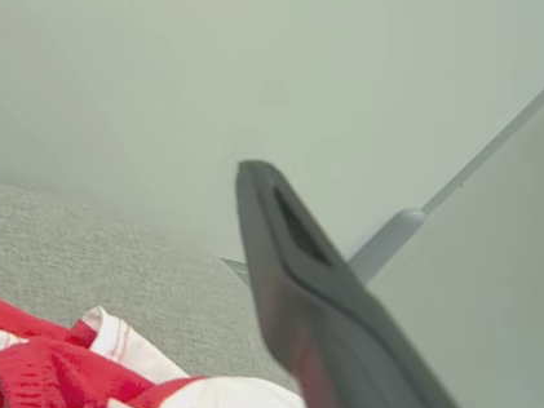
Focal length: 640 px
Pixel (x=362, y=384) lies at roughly 3.1 inches from the camera.
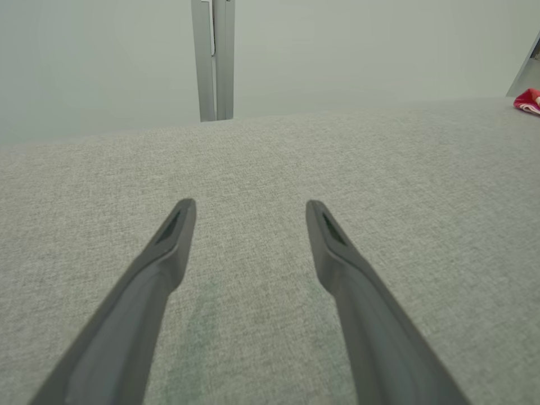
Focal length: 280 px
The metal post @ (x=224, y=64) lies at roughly 21.3 inches from the camera.
